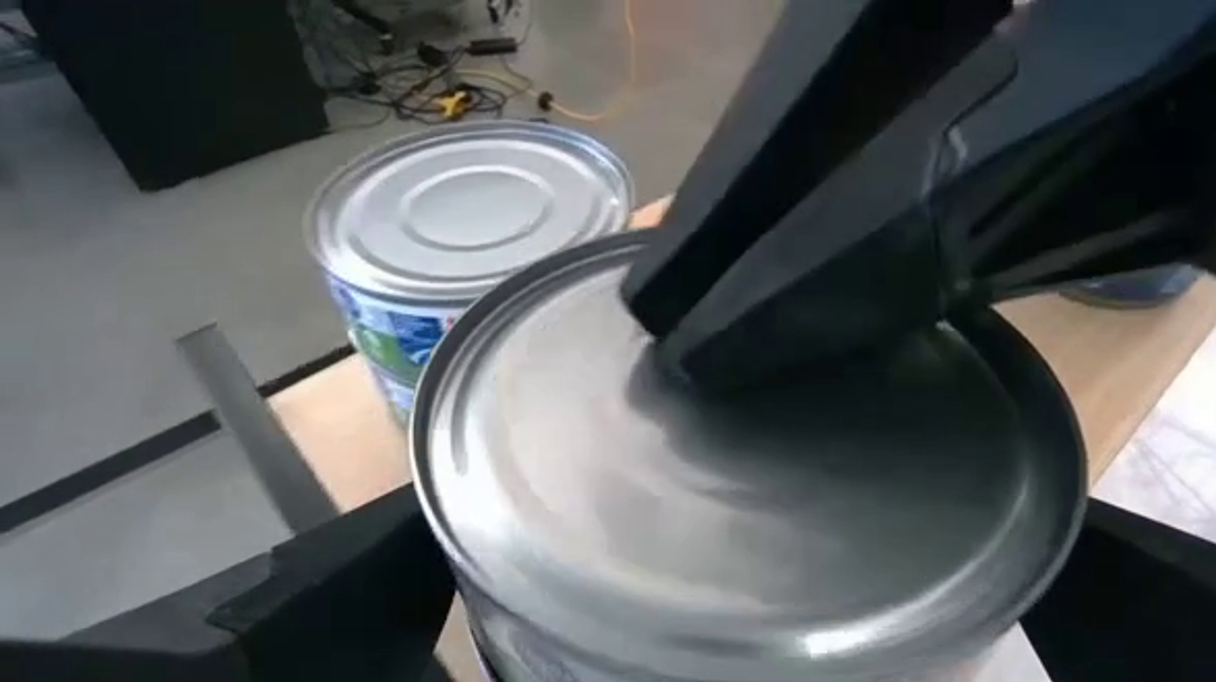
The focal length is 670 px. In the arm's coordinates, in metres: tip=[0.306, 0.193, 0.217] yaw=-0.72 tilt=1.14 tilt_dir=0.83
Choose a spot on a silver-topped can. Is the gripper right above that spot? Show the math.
Silver-topped can: pixel (745, 519)
Going straight down, the gripper lands at: (730, 495)
Error right in the picture ≈ -0.001 m
Error up in the picture ≈ -0.021 m
Picture right, in the arm's axes = (cos(yaw), sin(yaw)) = (cos(-0.72), sin(-0.72)) = (0.752, -0.659)
Picture up, in the arm's axes = (-sin(yaw), cos(yaw)) = (0.659, 0.752)
Move = error right * picture right + error up * picture up = -0.001 * (0.752, -0.659) + (-0.021) * (0.659, 0.752) = (-0.015, -0.015) m
New position = tip + move = (0.306, 0.193) + (-0.015, -0.015) = (0.291, 0.178) m
Length of the move = sqrt((-0.015)^2 + (-0.015)^2) = 0.021 m
Lined up (within 0.02 m)? 0.021 >= 0.02, so no
